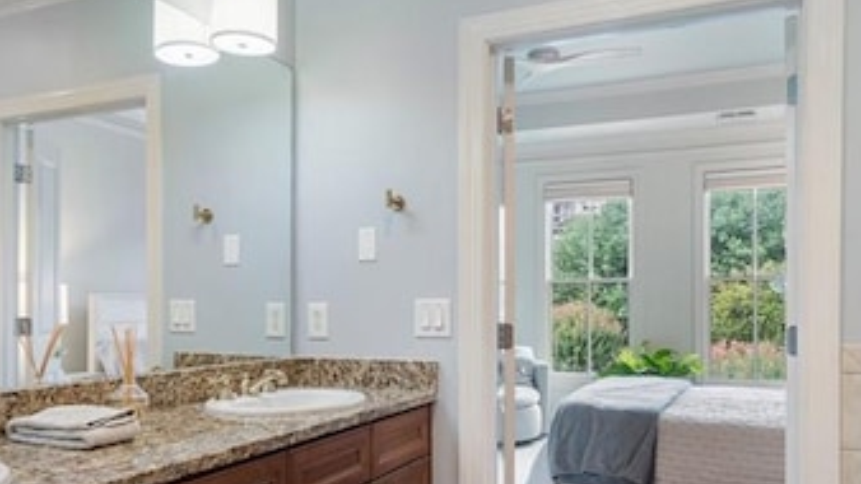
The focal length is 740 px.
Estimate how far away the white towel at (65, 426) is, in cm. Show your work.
Edge pixels: (5, 426), (140, 426)
Physical span ≈ 28.5 cm
Apparent span = 140 - 5 = 135 px
Distance from the camera = focal length * physical span / apparent span = 740 * 28.5 / 135 = 156.2 cm
